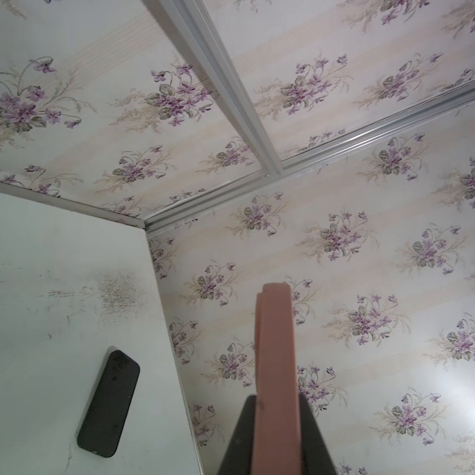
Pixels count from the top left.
object width the black phone (cm):
6.8
